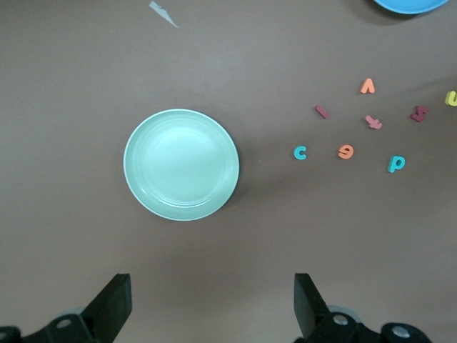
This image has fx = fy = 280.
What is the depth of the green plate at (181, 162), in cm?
48.0
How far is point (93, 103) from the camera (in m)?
0.470
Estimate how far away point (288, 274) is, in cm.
56.5
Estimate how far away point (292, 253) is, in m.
0.553
